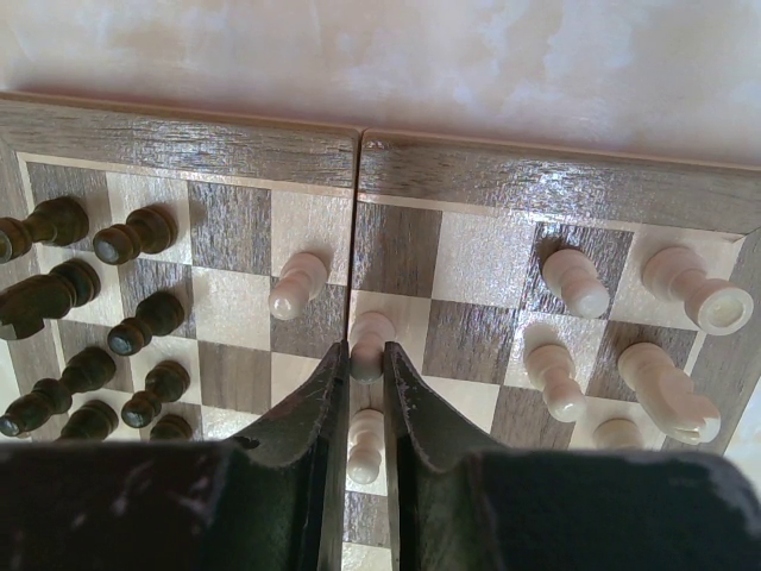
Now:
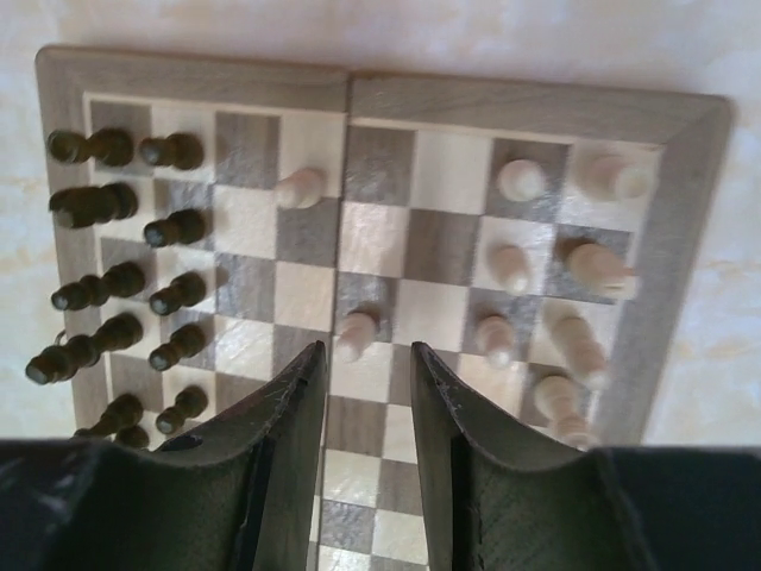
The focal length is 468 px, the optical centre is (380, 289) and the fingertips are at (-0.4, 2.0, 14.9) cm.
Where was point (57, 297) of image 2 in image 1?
[5, 422]
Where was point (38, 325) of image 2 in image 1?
out of view
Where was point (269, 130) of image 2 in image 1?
[257, 204]
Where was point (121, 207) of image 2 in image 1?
[78, 296]
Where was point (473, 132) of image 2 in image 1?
[512, 215]
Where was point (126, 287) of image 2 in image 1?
[92, 381]
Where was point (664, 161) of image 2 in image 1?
[745, 254]
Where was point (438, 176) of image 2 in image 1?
[466, 264]
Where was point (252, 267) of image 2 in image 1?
[243, 358]
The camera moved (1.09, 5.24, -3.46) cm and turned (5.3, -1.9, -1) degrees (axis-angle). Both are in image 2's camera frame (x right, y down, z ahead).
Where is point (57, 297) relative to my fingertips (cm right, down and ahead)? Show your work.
Same point in image 1: (5, 422)
Lens distortion: small
Corrected for the turn = (5, 422) rotated by (-5.3, 1.9, 1) degrees = (16, 459)
Disparity in y = 459 - 297 = 162 px
Pixels from centre = 459 - 289 = 170 px
Depth = (focal length * move down - pixels from centre * move ahead) / disparity = (468 * 5.24 - 170 * (-3.46)) / 162 = (2452.32 - (-588.2)) / 162 = 3040.52 / 162 = 18.8 cm
Right of the camera: about -13.2 cm
Down from the camera: about 0.3 cm
Offset = (right, down, depth) - fingertips = (-13.2, 0.3, 18.8) - (-0.4, 2.0, 14.9) = (-12.8, -1.7, 3.9) cm
Is that point where the fingertips would close? no
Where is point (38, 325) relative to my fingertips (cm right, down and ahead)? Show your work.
Same point in image 1: out of view, so can't triangulate
Depth by eye: about 27.3 cm
Right of the camera: about -20.3 cm
Down from the camera: about 2.1 cm
Offset = (right, down, depth) - fingertips = (-20.3, 2.1, 27.3) - (-0.4, 2.0, 14.9) = (-19.9, 0.1, 12.4) cm
Is that point where the fingertips would close? no
